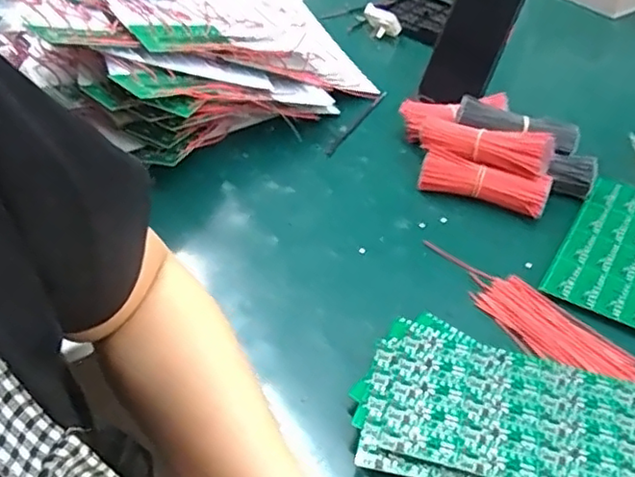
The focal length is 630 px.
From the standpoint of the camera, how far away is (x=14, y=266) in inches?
9.01

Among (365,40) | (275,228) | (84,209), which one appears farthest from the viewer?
(365,40)

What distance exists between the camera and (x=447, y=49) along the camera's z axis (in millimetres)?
1027

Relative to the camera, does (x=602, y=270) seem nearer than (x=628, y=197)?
Yes

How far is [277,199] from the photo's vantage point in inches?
23.80

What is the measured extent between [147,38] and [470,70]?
589 millimetres

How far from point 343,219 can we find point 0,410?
39.9 centimetres

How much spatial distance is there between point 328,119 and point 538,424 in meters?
0.417

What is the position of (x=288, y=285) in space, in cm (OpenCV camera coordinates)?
(-2.5, 3.9, 52.9)

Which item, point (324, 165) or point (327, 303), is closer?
point (327, 303)

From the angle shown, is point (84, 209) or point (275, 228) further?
point (275, 228)

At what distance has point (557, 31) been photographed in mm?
1010

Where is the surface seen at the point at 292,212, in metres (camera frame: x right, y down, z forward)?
(-0.024, -0.025, 0.593)

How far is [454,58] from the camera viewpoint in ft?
3.372

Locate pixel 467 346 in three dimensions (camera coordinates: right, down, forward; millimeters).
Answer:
(107, 77, 448)

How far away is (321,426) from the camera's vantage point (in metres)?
0.424

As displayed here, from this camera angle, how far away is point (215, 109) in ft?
2.028

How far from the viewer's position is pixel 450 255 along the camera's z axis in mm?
551

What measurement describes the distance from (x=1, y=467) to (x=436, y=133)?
1.606 feet

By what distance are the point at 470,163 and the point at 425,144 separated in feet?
0.156

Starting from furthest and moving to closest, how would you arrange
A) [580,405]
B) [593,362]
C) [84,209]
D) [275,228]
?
[275,228] → [593,362] → [580,405] → [84,209]

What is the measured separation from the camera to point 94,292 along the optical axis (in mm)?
300

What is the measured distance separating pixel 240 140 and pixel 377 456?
379 mm
